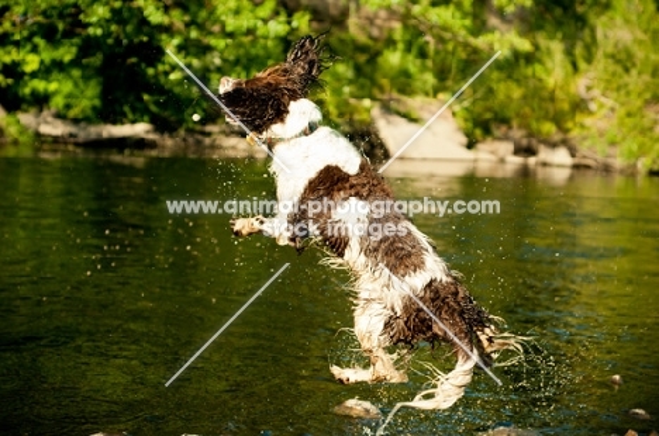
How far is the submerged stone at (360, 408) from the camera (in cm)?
683.2
